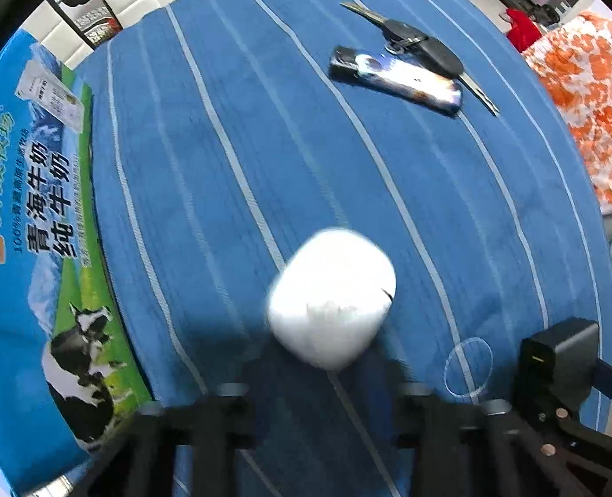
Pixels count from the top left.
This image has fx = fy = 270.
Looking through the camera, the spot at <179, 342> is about 122 mm away.
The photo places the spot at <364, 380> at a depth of 115 mm.
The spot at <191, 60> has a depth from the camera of 140 mm.
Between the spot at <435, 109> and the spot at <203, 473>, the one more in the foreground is the spot at <203, 473>.
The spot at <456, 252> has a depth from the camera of 119 mm.
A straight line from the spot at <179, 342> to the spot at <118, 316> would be 44 mm long.
